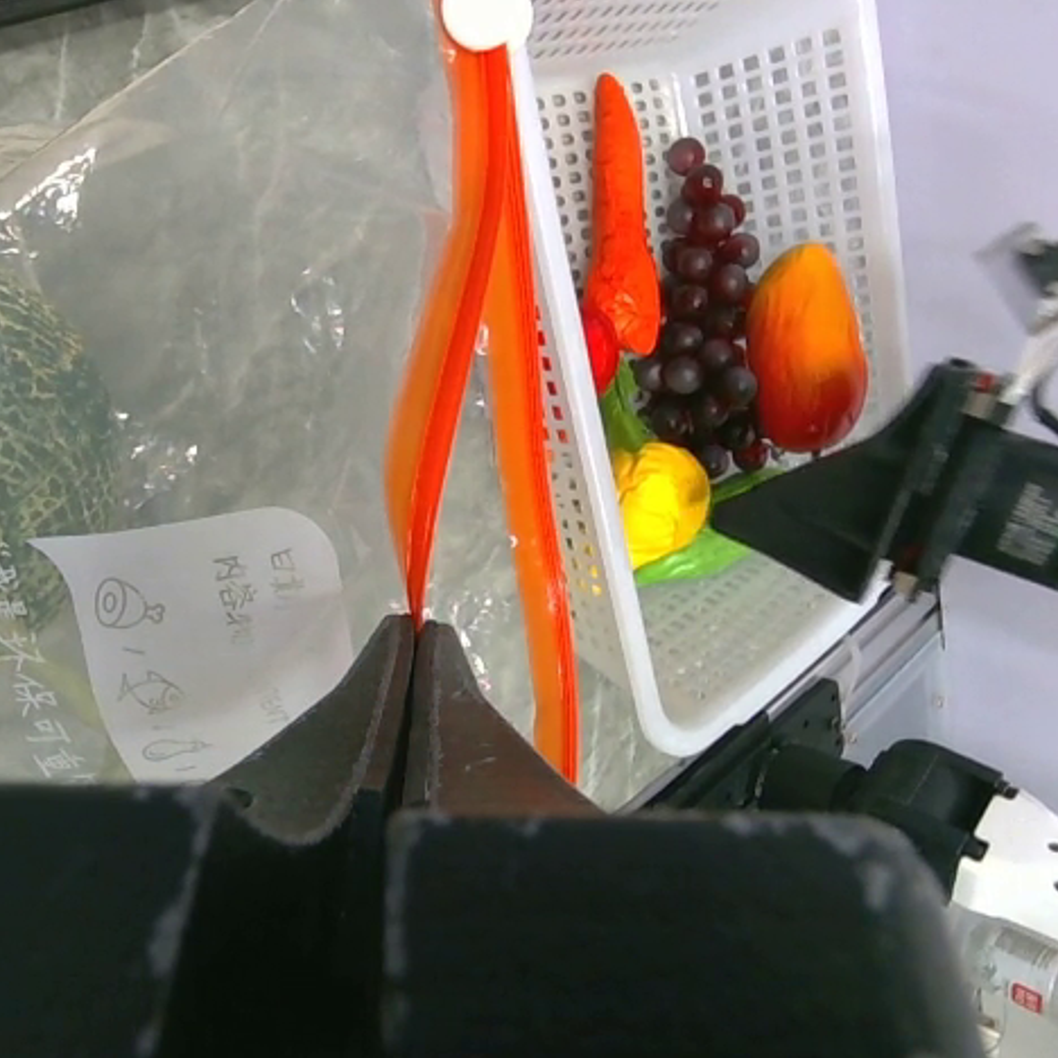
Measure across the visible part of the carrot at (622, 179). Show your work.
Real span ≈ 13.8 cm
Edges: (622, 87), (622, 349)
Span in pixels = 349 - 87 = 262 px
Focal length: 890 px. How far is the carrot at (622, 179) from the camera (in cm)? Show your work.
Depth = focal length × real span / span in pixels = 890 × 13.8 / 262 = 46.9 cm
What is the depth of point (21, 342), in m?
0.308
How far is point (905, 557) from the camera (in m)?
0.363
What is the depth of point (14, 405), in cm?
30.8
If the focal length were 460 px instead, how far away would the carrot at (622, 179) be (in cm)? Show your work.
Depth = focal length × real span / span in pixels = 460 × 13.8 / 262 = 24.2 cm
